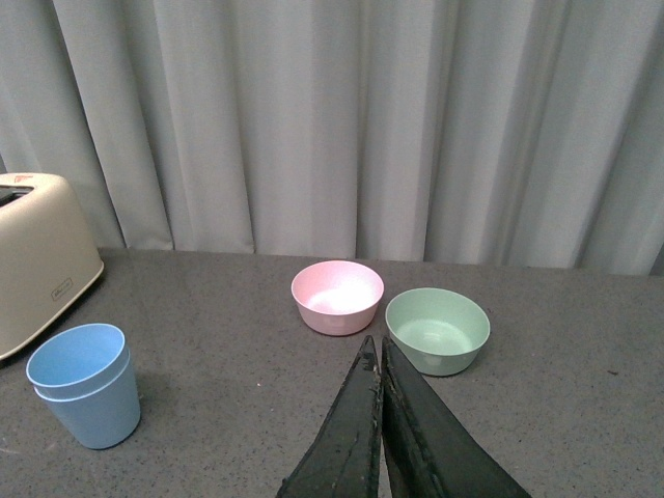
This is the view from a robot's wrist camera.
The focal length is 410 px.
<question>Discarding the one that sits higher in the picture, which of the blue cup or the cream toaster is kept?</question>
<answer>the blue cup</answer>
<question>Cropping slivers off the image's upper edge, which object is lost sooner, the blue cup or the cream toaster?</question>
<answer>the cream toaster</answer>
<question>If the two objects were slid sideways until they lined up along the camera's line of sight, which would block the other from view, the cream toaster or the blue cup?</question>
<answer>the blue cup</answer>
<question>Is the pale green bowl at pixel column 439, row 327 closer to the image's right edge than to its left edge?</question>
<answer>yes</answer>
